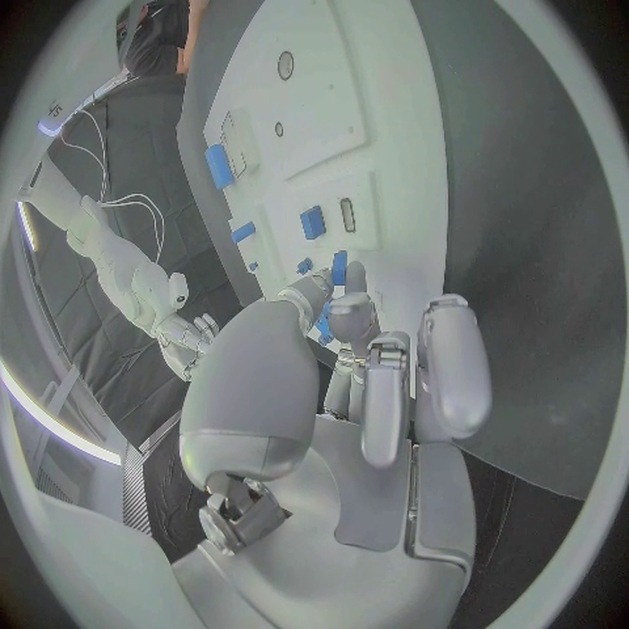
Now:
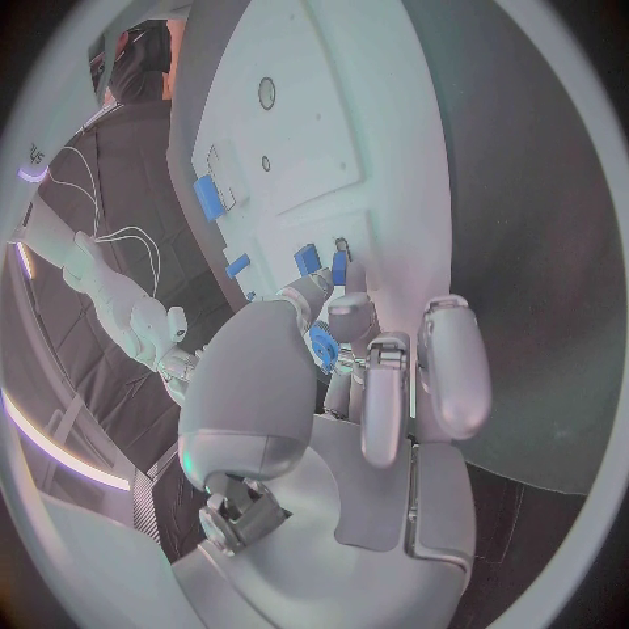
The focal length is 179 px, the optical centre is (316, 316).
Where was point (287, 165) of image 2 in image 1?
[299, 130]
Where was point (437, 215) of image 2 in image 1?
[435, 178]
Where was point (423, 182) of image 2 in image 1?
[424, 148]
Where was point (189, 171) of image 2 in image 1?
[199, 141]
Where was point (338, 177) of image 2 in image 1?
[346, 141]
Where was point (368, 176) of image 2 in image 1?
[374, 141]
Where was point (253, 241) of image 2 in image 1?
[260, 208]
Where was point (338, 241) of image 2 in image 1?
[343, 202]
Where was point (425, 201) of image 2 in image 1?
[425, 164]
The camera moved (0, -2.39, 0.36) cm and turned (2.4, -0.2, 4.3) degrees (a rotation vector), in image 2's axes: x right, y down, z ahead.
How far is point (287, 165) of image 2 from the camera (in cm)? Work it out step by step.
In image 1: (299, 130)
Lens distortion: too large to triangulate
Estimated depth ≈ 12.5 cm
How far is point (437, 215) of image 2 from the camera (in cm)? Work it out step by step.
In image 1: (435, 178)
Lens distortion: too large to triangulate
Estimated depth ≈ 8.4 cm
